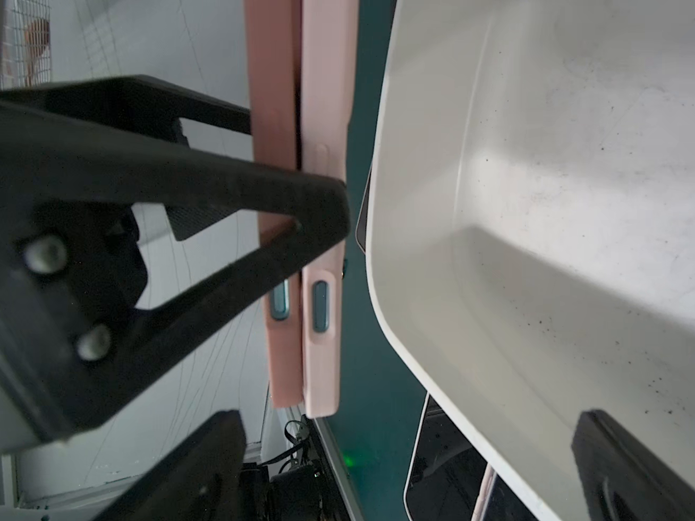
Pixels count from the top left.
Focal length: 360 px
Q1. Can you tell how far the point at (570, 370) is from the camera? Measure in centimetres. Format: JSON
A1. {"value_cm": 18.2}

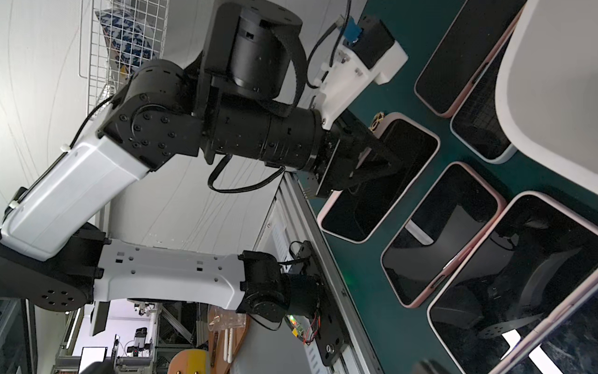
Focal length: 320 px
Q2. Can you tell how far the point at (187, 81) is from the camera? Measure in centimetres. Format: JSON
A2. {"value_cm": 24.7}

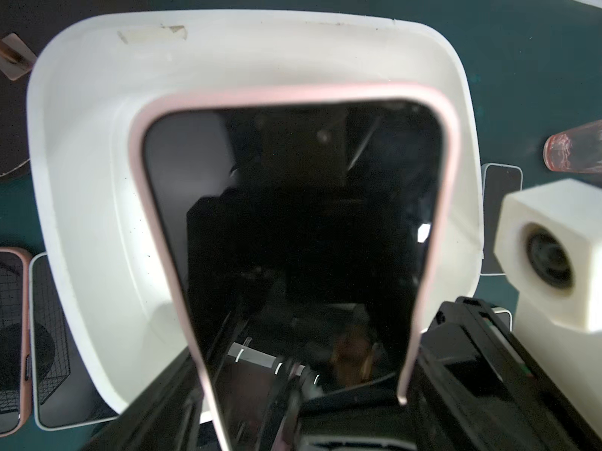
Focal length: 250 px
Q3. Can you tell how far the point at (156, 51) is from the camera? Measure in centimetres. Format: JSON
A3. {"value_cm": 18.8}

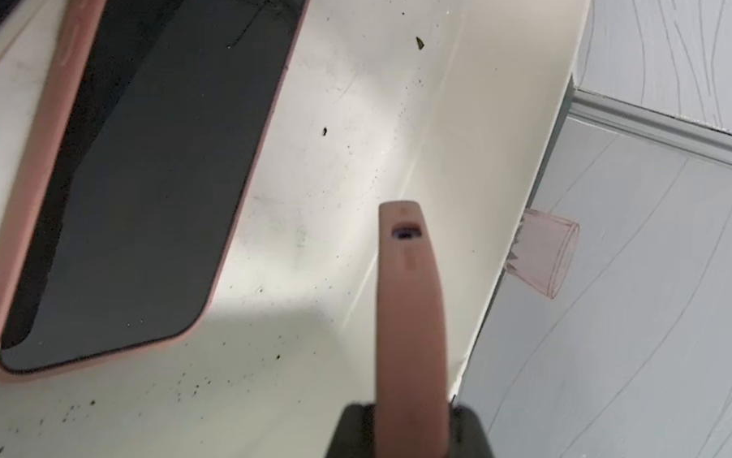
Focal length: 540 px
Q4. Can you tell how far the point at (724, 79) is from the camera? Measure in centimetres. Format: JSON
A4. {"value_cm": 54.0}

